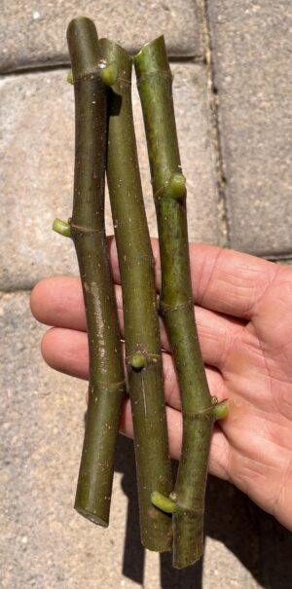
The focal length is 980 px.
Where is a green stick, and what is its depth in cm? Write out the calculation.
Pixel: (177, 302)
Endpoints: (154, 41), (197, 559)
Span in pixels = √((197 - 154)² + (559 - 41)²) = 520 px
Real span ≈ 19.0 cm
Depth = focal length × real span / span in pixels = 980 × 19.0 / 520 = 35.8 cm
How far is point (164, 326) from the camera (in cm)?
37.4
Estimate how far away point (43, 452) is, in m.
0.448
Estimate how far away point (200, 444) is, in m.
0.362
